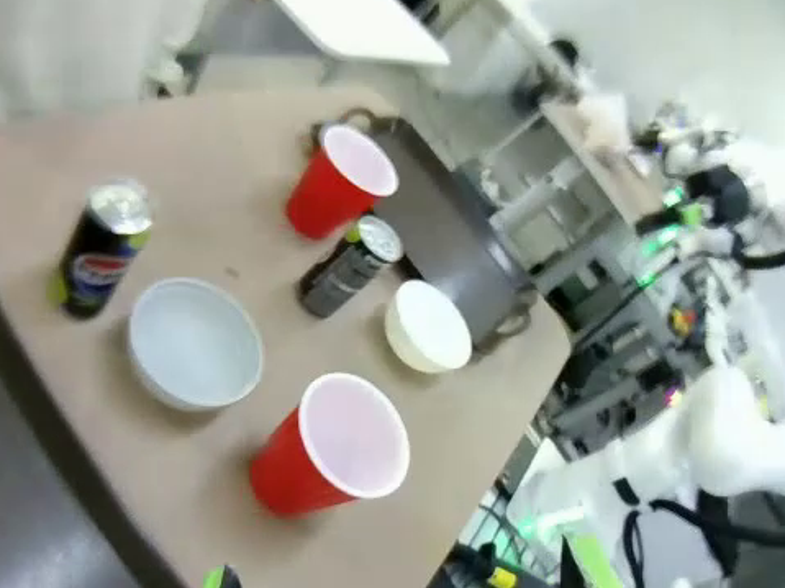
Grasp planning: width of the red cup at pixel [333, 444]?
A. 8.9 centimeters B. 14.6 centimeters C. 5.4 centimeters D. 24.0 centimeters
A
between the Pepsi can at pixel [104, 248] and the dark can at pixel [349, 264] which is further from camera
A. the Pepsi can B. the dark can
B
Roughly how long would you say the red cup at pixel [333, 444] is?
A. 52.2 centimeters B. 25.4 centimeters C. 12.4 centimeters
C
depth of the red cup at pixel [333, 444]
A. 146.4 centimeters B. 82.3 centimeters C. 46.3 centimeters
C
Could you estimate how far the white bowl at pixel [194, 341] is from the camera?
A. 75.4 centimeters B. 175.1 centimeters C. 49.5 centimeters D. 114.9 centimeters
C
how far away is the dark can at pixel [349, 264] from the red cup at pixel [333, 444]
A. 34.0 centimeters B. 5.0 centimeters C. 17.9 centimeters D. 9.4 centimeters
C
